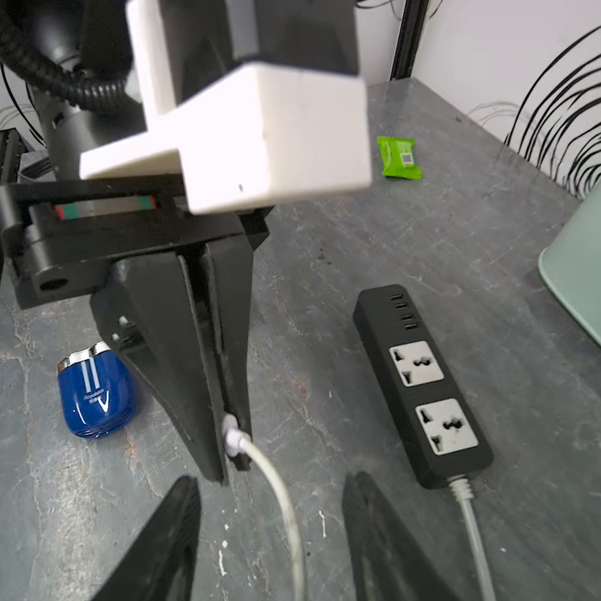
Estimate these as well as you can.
Compared with the jaws, the black power strip at pixel 420,382 is off to the right.
Measured along the approach axis, the fingertips are short of the black power strip at pixel 420,382 by 6.4 in.
